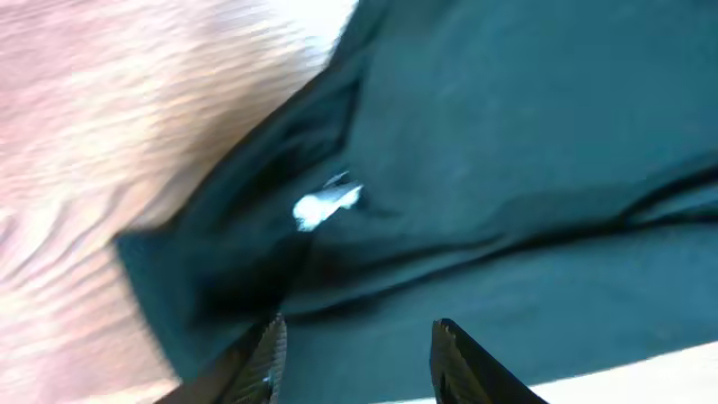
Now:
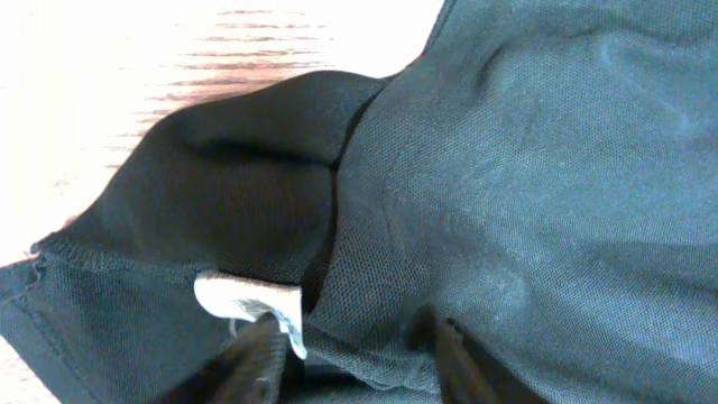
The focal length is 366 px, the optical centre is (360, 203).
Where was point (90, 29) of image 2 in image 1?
[110, 84]
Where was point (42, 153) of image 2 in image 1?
[101, 175]
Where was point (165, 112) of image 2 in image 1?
[172, 128]
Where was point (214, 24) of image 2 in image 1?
[189, 58]
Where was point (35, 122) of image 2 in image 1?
[92, 156]
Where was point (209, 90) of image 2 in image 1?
[197, 105]
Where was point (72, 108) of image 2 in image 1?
[112, 140]
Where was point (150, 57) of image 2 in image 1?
[153, 92]
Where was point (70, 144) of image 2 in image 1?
[117, 165]
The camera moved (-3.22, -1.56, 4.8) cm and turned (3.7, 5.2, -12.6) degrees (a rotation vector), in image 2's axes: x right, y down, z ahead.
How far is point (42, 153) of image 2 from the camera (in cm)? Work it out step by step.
Same point in image 1: (101, 175)
Lens distortion: small
Without the rotation = (101, 175) rotated by (-3.7, -5.2, 12.6) degrees = (61, 134)
Shift in x = 61 − 42 = 19 px
Pixels from centre = 61 − 360 = -299 px
Depth = (focal length × move right − pixels from centre × move ahead) ÷ shift = (366 × (-3.22) − (-299) × 4.8) ÷ 19 = (-1178.52 − (-1435.2)) ÷ 19 = 256.68 ÷ 19 = 13.5 cm
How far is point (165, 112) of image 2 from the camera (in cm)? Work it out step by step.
Same point in image 1: (172, 128)
Lens distortion: small
Without the rotation = (172, 128) rotated by (-3.7, -5.2, 12.6) degrees = (151, 105)
Shift in x = 151 − 165 = -14 px
Pixels from centre = 151 − 360 = -209 px
Depth = (focal length × move right − pixels from centre × move ahead) ÷ shift = (366 × (-3.22) − (-209) × 4.8) ÷ (-14) = (-1178.52 − (-1003.2)) ÷ (-14) = -175.32 ÷ (-14) = 12.5 cm
